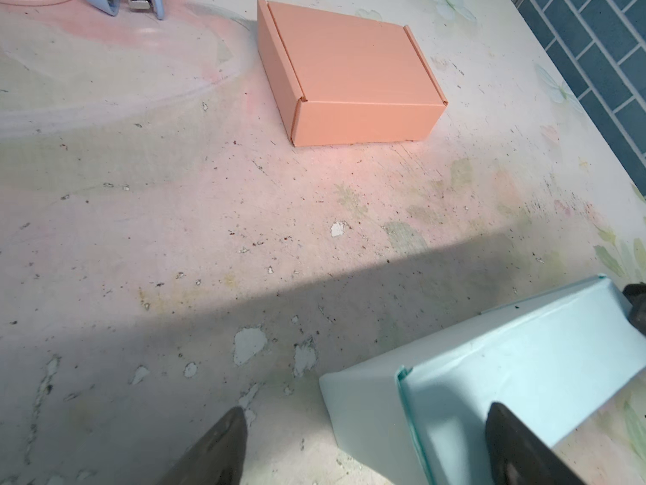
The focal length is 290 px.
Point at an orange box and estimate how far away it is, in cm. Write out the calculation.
Position in the image: (355, 89)
Opposite edges: (349, 15), (356, 142)
Size in the image = sqrt((356 - 349)^2 + (142 - 15)^2) = 127 px
Actual size ≈ 11.3 cm
Distance from the camera = focal length * actual size / size in the image = 290 * 11.3 / 127 = 25.8 cm
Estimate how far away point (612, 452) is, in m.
0.257
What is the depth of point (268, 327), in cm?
18.6
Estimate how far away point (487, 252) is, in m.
0.288
